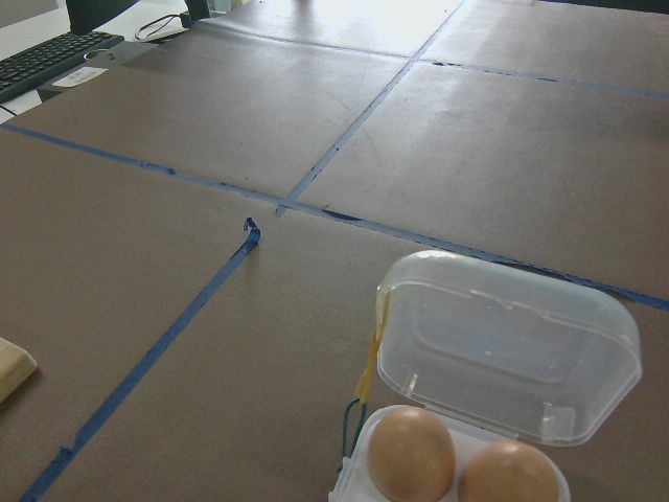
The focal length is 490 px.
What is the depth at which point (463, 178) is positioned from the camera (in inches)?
19.02

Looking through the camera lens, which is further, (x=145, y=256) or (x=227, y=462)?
(x=145, y=256)

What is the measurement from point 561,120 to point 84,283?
52.8 centimetres

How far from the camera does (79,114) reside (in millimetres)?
599

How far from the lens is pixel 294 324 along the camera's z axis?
1.159 ft

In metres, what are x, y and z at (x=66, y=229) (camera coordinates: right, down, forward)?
(-0.242, -0.022, 0.438)

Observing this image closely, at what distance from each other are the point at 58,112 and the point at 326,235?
416 millimetres

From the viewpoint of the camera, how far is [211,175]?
496 millimetres

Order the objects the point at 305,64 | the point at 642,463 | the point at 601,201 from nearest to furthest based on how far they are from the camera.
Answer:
1. the point at 642,463
2. the point at 601,201
3. the point at 305,64

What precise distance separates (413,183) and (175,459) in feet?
1.053

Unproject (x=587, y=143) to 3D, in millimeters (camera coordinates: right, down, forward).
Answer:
(274, -119, 526)

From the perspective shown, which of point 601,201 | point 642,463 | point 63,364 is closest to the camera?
point 642,463

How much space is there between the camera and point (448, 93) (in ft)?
2.034

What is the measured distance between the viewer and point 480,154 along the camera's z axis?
516 mm

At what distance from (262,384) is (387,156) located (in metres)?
0.292

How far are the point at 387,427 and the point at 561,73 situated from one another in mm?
602

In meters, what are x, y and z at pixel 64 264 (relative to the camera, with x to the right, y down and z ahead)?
(-0.225, 0.008, 0.404)

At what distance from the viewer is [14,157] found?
527mm

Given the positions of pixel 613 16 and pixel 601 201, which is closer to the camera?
pixel 601 201

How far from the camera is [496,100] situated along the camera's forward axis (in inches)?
23.75

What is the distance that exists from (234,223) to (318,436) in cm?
21.7

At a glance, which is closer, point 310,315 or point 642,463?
point 642,463

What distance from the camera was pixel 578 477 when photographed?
271 mm
